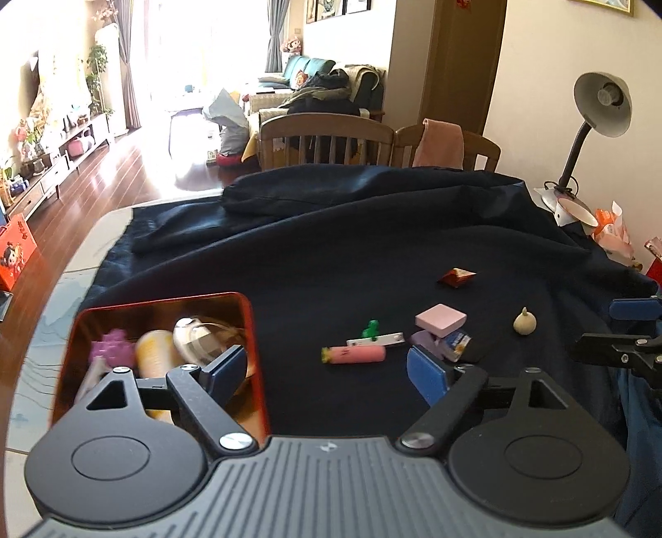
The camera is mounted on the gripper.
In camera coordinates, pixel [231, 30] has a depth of 316 cm.
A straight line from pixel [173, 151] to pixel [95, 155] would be 130 cm long.
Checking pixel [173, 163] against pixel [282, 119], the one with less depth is pixel [282, 119].
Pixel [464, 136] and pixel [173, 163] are 259 cm apart.
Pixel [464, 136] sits 98 cm from the camera.
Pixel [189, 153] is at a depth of 273 cm.
